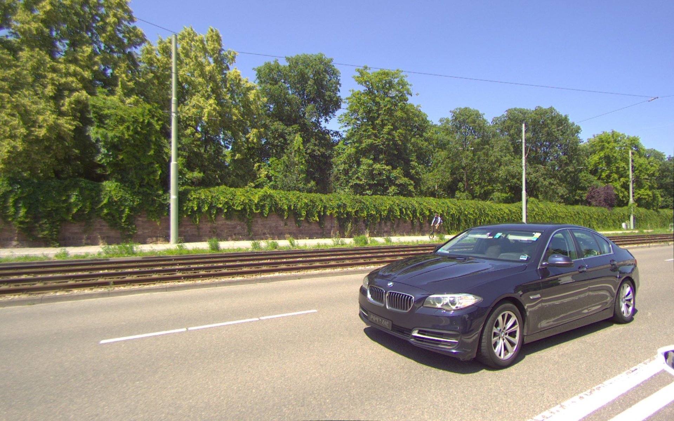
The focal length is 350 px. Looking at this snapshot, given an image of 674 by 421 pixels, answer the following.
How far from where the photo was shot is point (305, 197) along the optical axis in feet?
73.4

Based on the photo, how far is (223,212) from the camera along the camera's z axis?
19.8 meters

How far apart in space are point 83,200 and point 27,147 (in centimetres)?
289

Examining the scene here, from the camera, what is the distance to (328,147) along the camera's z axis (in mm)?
35843

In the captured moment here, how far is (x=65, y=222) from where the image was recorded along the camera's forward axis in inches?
637

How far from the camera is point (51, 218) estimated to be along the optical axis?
15.6 m

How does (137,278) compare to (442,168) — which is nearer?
(137,278)

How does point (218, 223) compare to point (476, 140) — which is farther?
point (476, 140)

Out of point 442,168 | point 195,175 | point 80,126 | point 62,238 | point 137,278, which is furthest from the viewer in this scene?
point 442,168

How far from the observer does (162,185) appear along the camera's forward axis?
1902 centimetres

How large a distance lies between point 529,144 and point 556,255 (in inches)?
2091

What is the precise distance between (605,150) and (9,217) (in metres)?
68.2

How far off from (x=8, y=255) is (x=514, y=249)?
1523 centimetres

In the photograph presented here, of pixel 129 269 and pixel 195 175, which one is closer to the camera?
pixel 129 269

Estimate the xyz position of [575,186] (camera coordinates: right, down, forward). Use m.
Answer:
(32.91, -3.57, 48.22)

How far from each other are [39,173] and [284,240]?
1227 centimetres

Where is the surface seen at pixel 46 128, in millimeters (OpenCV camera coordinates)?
(-12723, -3546, 15023)

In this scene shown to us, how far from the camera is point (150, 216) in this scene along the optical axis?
1781 cm

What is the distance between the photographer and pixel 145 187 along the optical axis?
17.7 metres

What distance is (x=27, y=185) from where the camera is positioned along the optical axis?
1530 cm

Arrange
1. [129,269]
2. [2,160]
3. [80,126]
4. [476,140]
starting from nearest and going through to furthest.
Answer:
[129,269] → [2,160] → [80,126] → [476,140]

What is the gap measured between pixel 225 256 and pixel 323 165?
23601 millimetres

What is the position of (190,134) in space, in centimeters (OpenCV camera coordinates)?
(-1156, -584, 2675)
